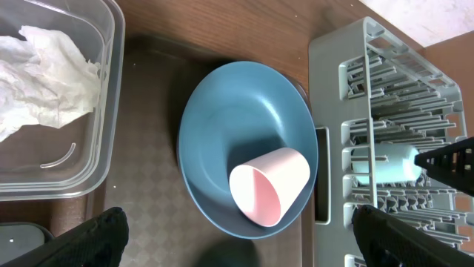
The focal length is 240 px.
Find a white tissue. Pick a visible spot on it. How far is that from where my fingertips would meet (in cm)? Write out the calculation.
Where the fingertips would meet: at (236, 219), depth ~ 9.5 cm
White tissue: at (49, 81), depth ~ 16.2 cm
Ahead = object depth - fingertip depth = 16.2 - 9.5 = 6.7 cm
Right of the fingertips ~ -12.8 cm
Down from the fingertips ~ -6.9 cm
Straight-line distance = sqrt(ahead**2 + right**2 + down**2) = sqrt(6.7**2 + (-12.8)**2 + (-6.9)**2) = 16.0 cm
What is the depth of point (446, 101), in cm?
61.0
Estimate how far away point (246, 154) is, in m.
0.323
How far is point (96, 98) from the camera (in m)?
0.170
